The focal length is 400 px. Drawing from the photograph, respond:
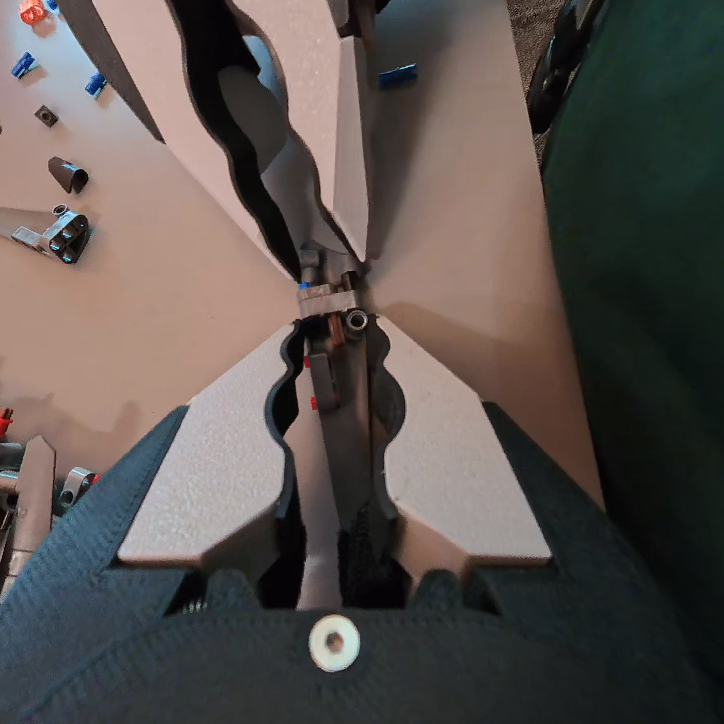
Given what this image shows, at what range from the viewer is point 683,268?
0.277ft

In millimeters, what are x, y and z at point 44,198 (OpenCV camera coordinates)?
(-173, -89, 207)

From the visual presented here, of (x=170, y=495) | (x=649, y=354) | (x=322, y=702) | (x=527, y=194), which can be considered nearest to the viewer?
(x=322, y=702)

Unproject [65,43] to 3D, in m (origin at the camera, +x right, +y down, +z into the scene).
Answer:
(-0.179, -0.191, 0.232)

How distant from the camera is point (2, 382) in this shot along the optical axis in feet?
0.61

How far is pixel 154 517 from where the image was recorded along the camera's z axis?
0.07 m

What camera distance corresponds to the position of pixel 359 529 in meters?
0.14

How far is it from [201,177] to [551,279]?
0.13m

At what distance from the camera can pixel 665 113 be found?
3.35 inches

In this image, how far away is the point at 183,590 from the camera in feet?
0.19

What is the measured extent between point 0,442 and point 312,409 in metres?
0.15

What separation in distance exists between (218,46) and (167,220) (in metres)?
0.08

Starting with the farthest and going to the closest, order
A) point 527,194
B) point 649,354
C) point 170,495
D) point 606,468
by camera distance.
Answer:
point 527,194, point 606,468, point 649,354, point 170,495

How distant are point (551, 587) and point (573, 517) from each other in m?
0.01

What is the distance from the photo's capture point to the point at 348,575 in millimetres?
135

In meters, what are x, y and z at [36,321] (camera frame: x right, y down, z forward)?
(-0.163, -0.020, 0.189)

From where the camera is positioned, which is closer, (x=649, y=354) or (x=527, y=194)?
(x=649, y=354)

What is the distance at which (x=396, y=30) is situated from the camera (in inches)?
7.18

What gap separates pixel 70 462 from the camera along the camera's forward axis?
0.550ft

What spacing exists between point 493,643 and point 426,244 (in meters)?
0.13

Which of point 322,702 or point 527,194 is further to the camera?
point 527,194

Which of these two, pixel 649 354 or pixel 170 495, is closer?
pixel 170 495

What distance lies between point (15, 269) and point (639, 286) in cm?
27.0
